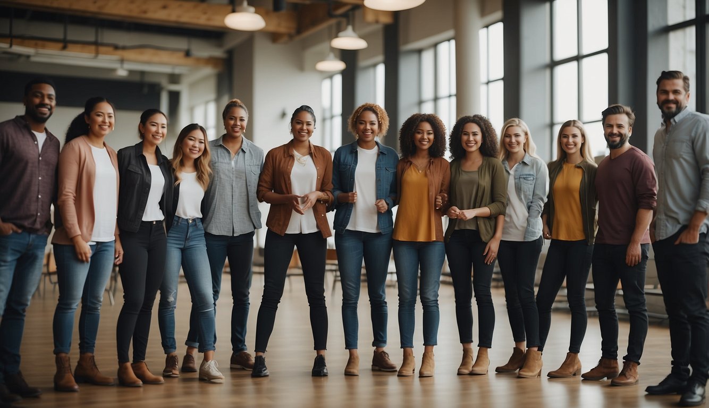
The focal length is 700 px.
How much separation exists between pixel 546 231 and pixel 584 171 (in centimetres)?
44

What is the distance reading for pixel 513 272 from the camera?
14.4ft

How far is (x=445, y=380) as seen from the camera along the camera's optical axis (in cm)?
419

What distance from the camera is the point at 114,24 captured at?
16000mm

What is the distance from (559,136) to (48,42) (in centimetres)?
1355

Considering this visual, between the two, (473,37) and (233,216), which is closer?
(233,216)

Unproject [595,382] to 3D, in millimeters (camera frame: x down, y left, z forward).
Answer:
(1066, -1441, 4207)

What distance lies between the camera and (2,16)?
14.9m

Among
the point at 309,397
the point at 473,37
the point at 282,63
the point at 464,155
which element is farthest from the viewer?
the point at 282,63

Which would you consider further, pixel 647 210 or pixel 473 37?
pixel 473 37

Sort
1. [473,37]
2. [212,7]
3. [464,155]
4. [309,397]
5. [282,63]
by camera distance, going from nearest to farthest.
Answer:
[309,397] → [464,155] → [473,37] → [212,7] → [282,63]

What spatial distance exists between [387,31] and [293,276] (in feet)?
15.8

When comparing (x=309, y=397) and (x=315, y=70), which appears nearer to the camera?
(x=309, y=397)

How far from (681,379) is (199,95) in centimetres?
1645

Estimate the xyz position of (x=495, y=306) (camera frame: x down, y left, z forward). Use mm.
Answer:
(1202, -1657, 8266)

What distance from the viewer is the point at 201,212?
4.29 metres

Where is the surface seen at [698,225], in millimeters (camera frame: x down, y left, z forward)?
(113, -1802, 3686)

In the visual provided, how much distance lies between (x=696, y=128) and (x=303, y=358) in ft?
9.51

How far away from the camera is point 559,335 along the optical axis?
6.12 metres

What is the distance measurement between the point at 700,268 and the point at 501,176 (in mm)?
1201

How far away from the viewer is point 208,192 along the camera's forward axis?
4.29m

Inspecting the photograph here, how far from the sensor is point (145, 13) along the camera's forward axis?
1255 cm

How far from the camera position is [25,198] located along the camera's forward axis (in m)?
3.60
